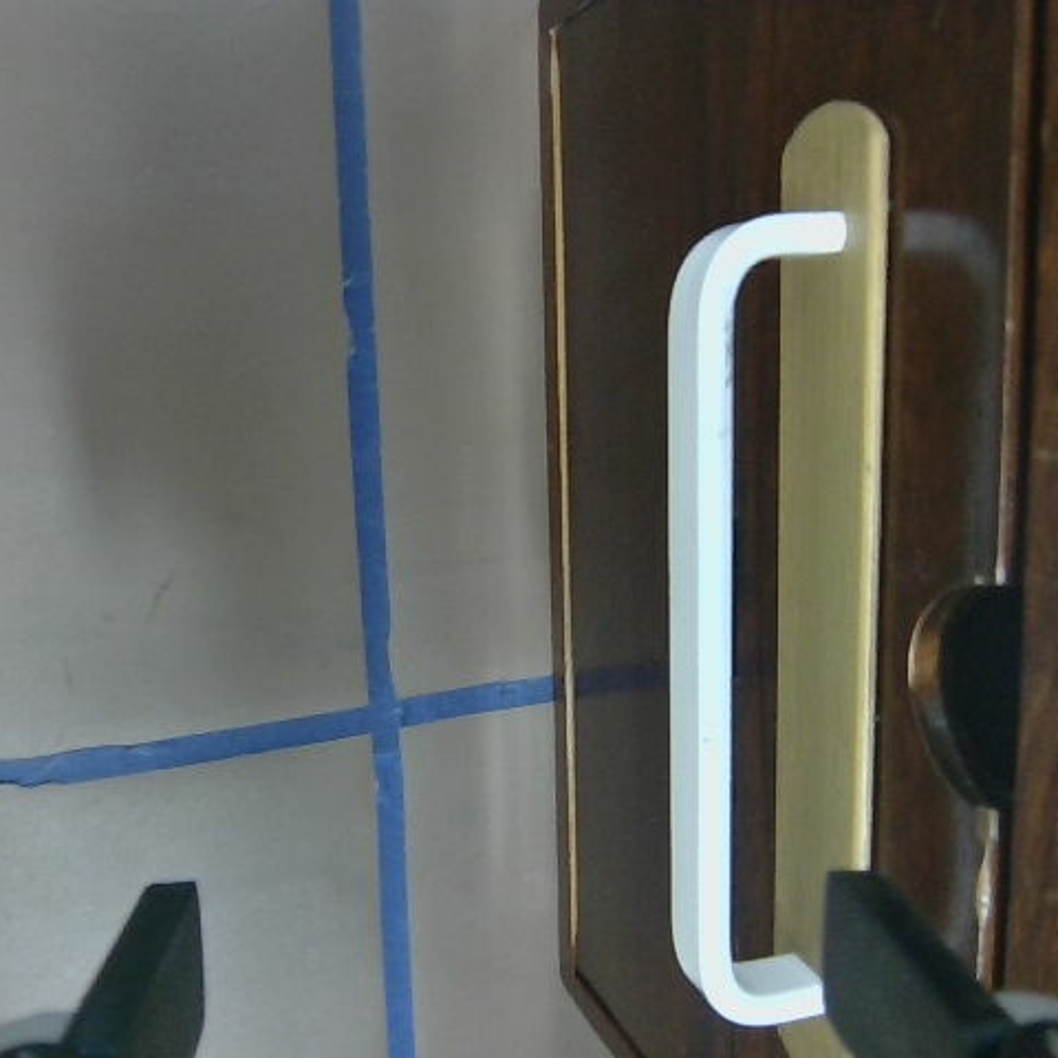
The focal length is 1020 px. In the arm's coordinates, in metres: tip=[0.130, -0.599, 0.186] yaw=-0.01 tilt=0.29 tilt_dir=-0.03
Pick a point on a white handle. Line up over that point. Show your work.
White handle: pixel (776, 990)
Where the gripper would land: (306, 644)
Error right in the image ≈ 0.071 m
Error up in the image ≈ -0.047 m
Image right, in the arm's axes = (cos(yaw), sin(yaw)) = (cos(-0.01), sin(-0.01)) = (1.000, -0.010)
Image up, in the arm's axes = (-sin(yaw), cos(yaw)) = (0.010, 1.000)
Move = error right × image right + error up × image up = 0.071 × (1.000, -0.010) + (-0.047) × (0.010, 1.000) = (0.071, -0.048) m
Goal = tip + move = (0.130, -0.599) + (0.071, -0.048) = (0.201, -0.647) m
Length of the move = √(0.071² + (-0.048)²) = 0.086 m
Lined up already (within 0.02 m)? 0.086 ≥ 0.02, so no
